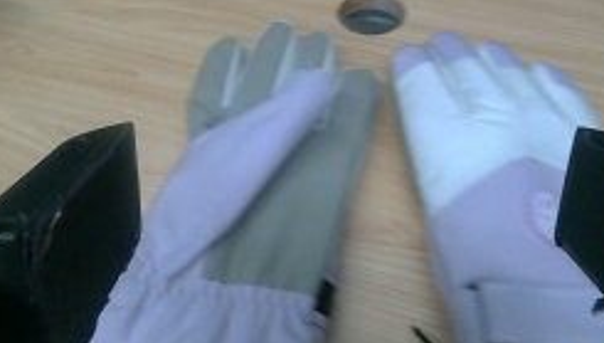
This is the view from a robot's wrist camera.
Between point x=368, y=317 and point x=578, y=62, the one lying at greater depth is point x=578, y=62.
The segment joining point x=368, y=317 and point x=578, y=62 has a length of 22.3cm.
Point x=173, y=252 and point x=390, y=282 are 10.8cm apart.
